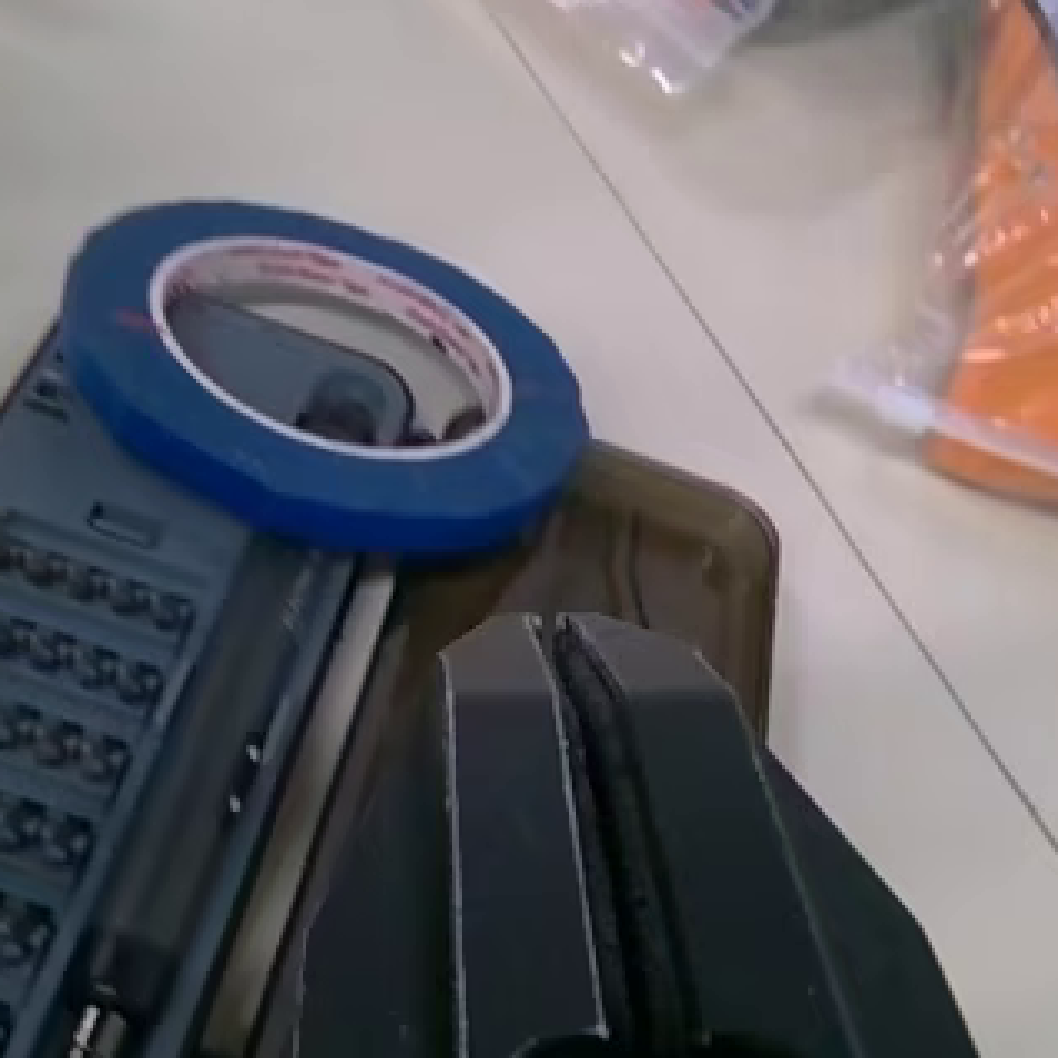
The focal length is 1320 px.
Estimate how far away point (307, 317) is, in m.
0.305
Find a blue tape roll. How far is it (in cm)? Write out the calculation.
Location: (460, 497)
Opposite edges: (65, 297), (570, 466)
Span in pixels = √((570 - 65)² + (466 - 297)²) = 533 px
Actual span ≈ 10.9 cm
Depth = focal length · actual span / span in pixels = 1320 · 10.9 / 533 = 27.0 cm
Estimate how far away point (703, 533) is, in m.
0.300
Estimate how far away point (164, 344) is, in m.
0.261
